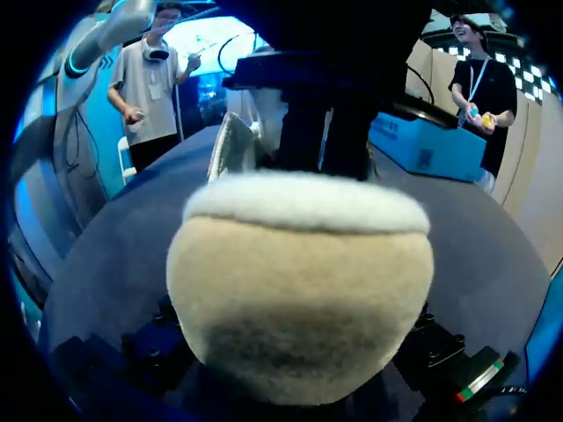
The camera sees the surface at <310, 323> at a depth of 3.8 cm.
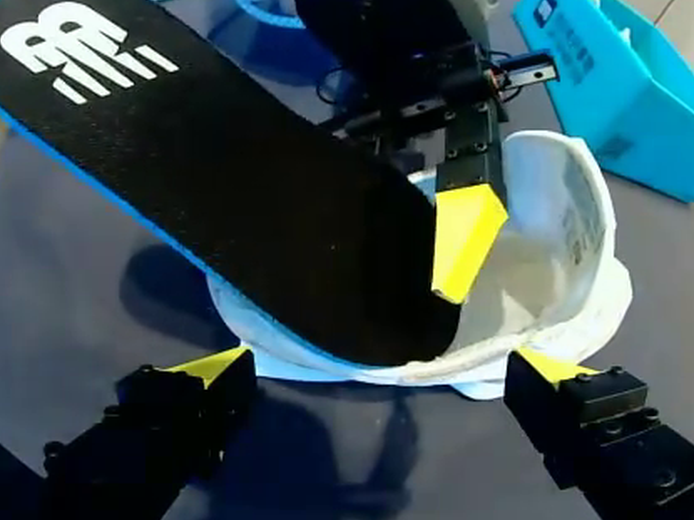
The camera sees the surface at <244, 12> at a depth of 34.1 cm.
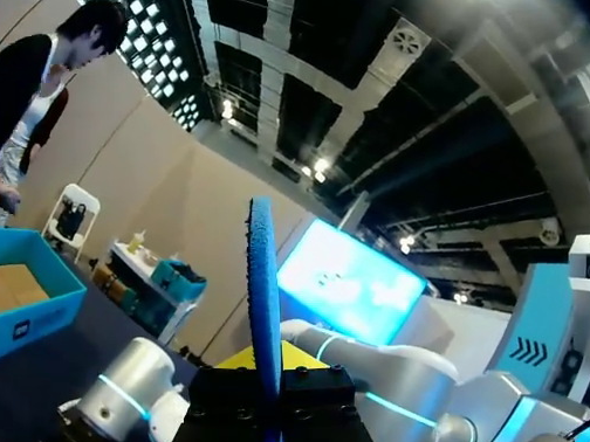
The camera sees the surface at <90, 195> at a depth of 169.7 cm.
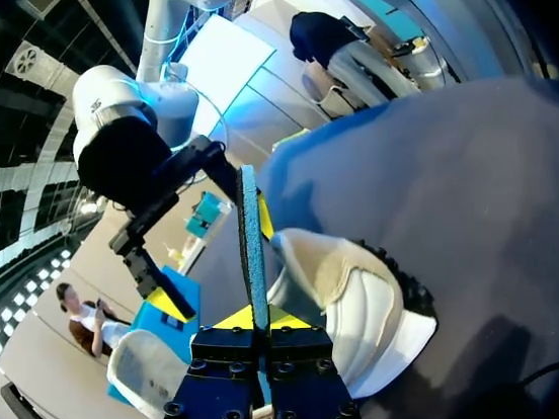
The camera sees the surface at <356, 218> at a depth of 25.8 cm.
